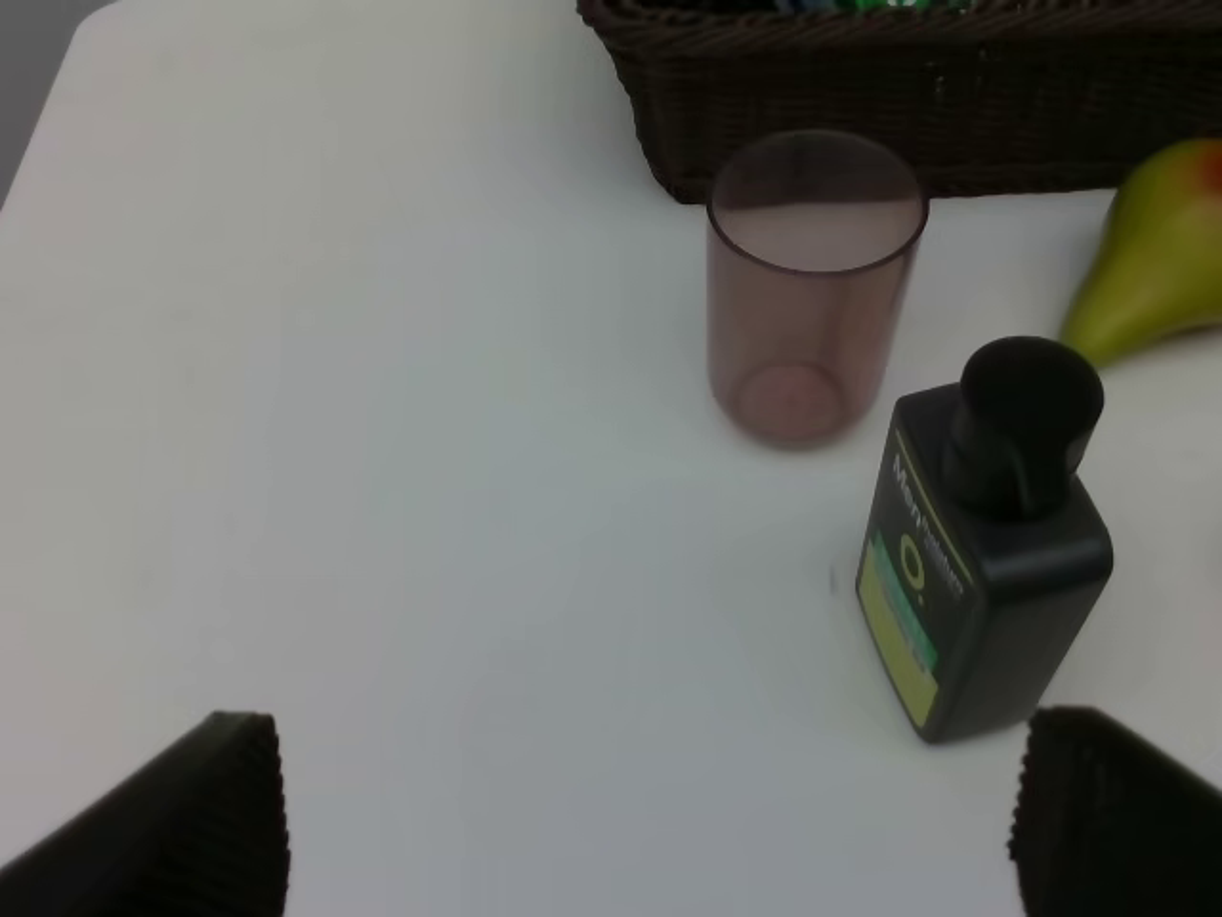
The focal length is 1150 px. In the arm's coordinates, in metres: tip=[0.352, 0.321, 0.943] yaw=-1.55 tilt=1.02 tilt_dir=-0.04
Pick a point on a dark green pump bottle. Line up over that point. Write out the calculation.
Dark green pump bottle: at (984, 575)
Spot straight below the gripper: below the picture
Error right in the picture ≈ 0.093 m
Error up in the picture ≈ 0.087 m
Picture right, in the arm's axes = (cos(yaw), sin(yaw)) = (cos(-1.55), sin(-1.55)) = (0.021, -1.000)
Picture up, in the arm's axes = (-sin(yaw), cos(yaw)) = (1.000, 0.021)
Move = error right × picture right + error up × picture up = 0.093 × (0.021, -1.000) + 0.087 × (1.000, 0.021) = (0.089, -0.091) m
New position = tip + move = (0.352, 0.321) + (0.089, -0.091) = (0.441, 0.230) m
Distance to move = √(0.089² + (-0.091)²) = 0.127 m
Lined up before moving (within 0.02 m)? 0.127 ≥ 0.02, so no
